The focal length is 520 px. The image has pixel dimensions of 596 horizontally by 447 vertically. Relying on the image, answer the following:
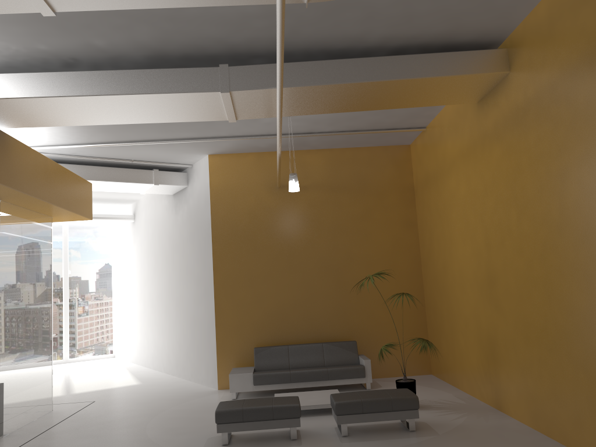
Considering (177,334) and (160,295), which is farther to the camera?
(160,295)

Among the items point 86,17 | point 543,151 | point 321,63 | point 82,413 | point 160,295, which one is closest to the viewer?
point 86,17

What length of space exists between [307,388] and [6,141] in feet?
20.2

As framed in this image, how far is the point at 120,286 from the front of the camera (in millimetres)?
15841

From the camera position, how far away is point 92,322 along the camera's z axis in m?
16.1

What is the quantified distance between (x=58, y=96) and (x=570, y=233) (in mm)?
5538

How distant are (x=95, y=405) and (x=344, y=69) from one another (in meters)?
6.99

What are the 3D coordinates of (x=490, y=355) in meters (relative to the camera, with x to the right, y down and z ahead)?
(2.61, 1.79, 6.99)

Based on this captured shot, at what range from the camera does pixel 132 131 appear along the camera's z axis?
27.9 ft

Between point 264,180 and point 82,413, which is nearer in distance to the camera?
point 82,413

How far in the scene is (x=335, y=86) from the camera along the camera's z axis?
5951mm

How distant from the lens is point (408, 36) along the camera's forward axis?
5.82m

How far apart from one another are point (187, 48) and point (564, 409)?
5532mm

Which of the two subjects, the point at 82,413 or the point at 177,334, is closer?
the point at 82,413

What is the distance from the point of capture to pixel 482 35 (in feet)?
19.4

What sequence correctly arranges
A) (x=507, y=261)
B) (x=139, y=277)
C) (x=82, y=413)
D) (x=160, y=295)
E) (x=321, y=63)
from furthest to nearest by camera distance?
(x=139, y=277) > (x=160, y=295) > (x=82, y=413) > (x=507, y=261) > (x=321, y=63)

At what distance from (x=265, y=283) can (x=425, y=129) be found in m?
4.11

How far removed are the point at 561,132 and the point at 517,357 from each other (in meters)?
2.77

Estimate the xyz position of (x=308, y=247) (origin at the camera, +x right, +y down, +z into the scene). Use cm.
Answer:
(21, 46, 1002)

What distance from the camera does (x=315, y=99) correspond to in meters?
6.30

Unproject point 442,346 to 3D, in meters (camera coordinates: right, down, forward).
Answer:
(2.53, 2.15, 9.04)

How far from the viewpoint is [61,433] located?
7.09 metres

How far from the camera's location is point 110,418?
7792mm
